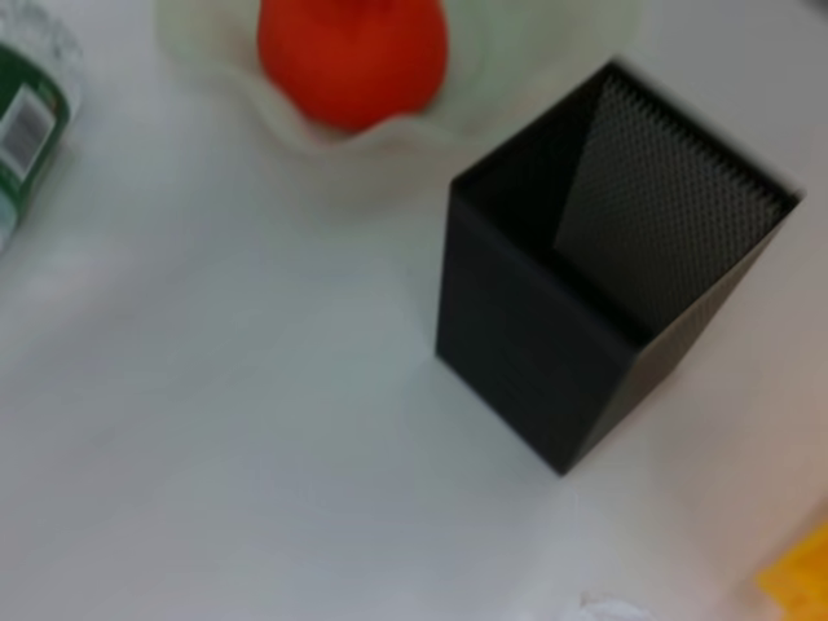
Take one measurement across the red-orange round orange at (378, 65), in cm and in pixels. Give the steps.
Actual size ≈ 8.3 cm
Edges: (263, 65), (446, 65)
Size in pixels = 446 − 263 = 183 px
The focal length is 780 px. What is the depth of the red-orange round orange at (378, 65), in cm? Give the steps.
Depth = focal length × actual size / size in pixels = 780 × 8.3 / 183 = 35.4 cm
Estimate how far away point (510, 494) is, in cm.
29.1
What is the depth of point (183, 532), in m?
0.28
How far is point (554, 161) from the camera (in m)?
0.26
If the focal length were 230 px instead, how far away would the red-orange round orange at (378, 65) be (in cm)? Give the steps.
Depth = focal length × actual size / size in pixels = 230 × 8.3 / 183 = 10.4 cm
